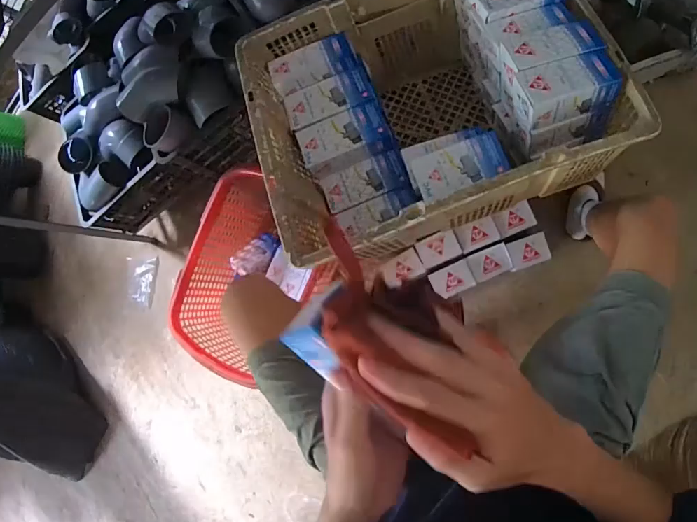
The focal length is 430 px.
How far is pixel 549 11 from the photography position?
1.474 feet

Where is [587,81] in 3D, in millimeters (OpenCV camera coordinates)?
(276, -220, 419)

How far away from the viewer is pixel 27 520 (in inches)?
55.39

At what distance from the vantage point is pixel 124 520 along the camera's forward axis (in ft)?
4.090

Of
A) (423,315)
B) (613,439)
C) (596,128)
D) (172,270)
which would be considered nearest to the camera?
(423,315)

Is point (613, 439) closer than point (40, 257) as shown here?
Yes

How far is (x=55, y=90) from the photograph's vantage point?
0.973m

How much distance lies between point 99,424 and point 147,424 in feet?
0.793

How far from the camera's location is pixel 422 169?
55.2cm

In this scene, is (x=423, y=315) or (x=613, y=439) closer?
(x=423, y=315)

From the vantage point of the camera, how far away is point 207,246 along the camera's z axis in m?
0.975

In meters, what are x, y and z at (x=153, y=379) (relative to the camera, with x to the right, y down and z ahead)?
(-0.625, 0.365, 1.230)

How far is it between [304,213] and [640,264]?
454 mm

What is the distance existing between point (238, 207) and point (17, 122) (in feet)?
4.984

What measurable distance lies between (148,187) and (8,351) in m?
0.841

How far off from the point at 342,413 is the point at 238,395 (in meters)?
0.949

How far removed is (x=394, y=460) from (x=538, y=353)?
365mm

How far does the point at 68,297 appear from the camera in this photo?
4.347 ft

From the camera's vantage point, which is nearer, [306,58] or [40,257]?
[306,58]

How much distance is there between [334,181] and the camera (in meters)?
0.652

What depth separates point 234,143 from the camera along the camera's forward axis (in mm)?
961

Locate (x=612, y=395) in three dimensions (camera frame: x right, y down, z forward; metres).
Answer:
(0.322, 0.156, 0.433)

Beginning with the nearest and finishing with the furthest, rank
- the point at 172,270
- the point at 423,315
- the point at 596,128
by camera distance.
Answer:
1. the point at 423,315
2. the point at 596,128
3. the point at 172,270
